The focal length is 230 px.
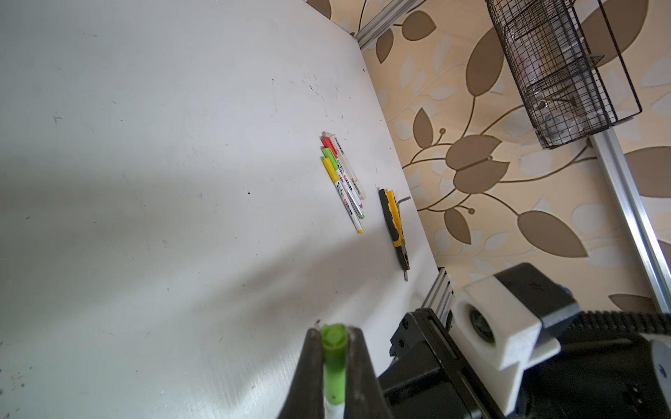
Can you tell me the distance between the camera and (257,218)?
11.06 inches

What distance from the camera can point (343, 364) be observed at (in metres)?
0.093

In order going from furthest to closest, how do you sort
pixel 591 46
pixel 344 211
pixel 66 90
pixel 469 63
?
pixel 469 63 > pixel 591 46 > pixel 344 211 > pixel 66 90

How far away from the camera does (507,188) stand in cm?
61.4

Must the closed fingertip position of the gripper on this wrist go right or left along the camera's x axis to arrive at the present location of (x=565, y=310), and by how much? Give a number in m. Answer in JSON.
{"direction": "right", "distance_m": 0.110}

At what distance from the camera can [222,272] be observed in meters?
0.234

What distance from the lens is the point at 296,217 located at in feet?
1.077

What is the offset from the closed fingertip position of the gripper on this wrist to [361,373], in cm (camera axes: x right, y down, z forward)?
(0.9, -0.6, -2.6)

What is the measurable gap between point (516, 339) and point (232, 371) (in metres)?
0.227

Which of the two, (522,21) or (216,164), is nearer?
(216,164)

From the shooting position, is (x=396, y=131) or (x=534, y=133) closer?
(x=534, y=133)

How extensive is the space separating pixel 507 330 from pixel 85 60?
351 mm

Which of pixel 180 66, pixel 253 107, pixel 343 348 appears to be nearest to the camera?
pixel 343 348

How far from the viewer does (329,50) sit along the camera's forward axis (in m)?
0.554

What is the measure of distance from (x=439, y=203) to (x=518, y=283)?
637 mm

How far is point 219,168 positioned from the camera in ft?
0.861

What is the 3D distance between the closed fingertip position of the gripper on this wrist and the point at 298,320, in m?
0.210

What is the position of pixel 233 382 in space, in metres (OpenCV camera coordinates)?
(-0.094, 0.150, 0.216)

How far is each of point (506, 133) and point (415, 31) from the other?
37.4cm

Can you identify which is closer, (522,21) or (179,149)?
(179,149)

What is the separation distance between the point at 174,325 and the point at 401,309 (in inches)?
15.70

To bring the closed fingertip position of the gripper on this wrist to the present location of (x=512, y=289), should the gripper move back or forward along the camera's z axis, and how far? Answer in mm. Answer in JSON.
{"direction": "forward", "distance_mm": 27}

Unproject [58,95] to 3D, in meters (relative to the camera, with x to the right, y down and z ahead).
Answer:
(-0.213, -0.082, 0.180)

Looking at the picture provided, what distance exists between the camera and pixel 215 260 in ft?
0.763

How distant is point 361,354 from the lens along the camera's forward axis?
0.077 metres

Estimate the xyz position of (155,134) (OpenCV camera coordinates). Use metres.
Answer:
(-0.172, -0.067, 0.224)

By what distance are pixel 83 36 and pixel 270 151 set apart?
189mm
